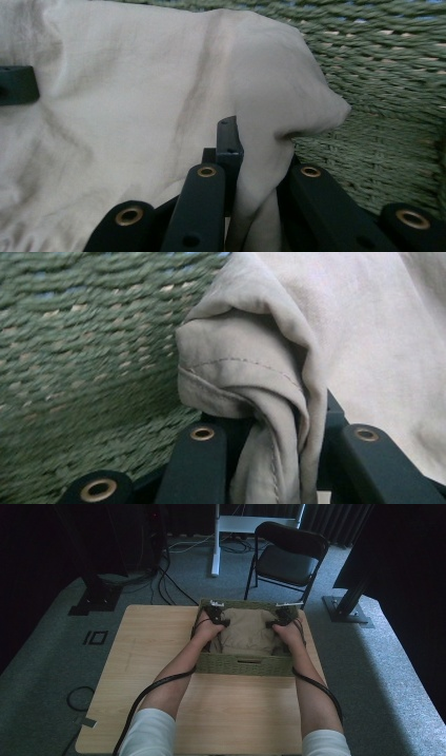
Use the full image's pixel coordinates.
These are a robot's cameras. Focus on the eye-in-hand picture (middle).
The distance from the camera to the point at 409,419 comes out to 16.1 centimetres.
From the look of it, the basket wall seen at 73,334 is 13.3 centimetres from the camera.
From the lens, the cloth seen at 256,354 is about 7.8 centimetres away.
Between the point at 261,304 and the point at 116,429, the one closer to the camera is the point at 261,304.
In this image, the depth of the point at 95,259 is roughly 11.2 centimetres.
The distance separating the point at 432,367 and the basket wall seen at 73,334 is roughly 19.5 centimetres.
